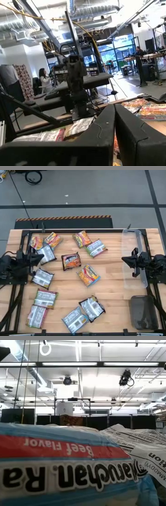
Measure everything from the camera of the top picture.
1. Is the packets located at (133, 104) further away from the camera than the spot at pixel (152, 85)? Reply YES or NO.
NO
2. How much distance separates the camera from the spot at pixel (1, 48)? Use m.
5.030m
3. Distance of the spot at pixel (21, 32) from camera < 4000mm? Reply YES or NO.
NO
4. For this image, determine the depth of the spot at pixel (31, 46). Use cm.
518.5cm
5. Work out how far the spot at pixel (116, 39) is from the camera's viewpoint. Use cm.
515.1cm
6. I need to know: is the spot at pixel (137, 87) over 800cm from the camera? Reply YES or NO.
NO
